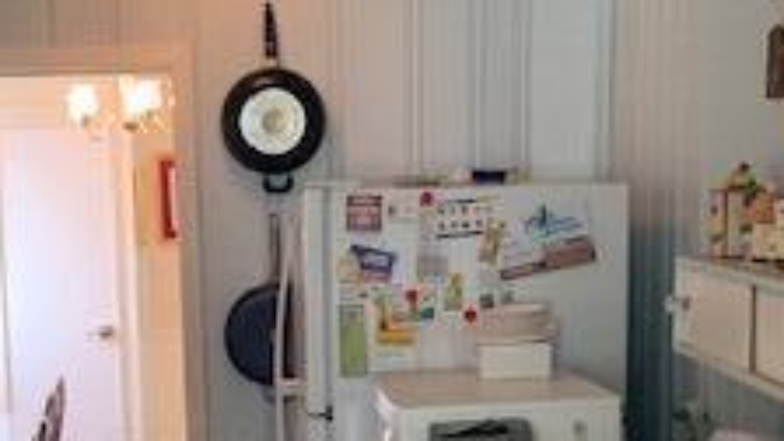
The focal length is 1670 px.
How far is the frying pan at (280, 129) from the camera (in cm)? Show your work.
Edge pixels: (273, 64), (274, 180)
Real size: about 31.9 cm
Size in the image = sqrt((274 - 273)^2 + (180 - 64)^2) = 116 px
Distance = focal length * real size / size in the image = 1670 * 31.9 / 116 = 459.2 cm
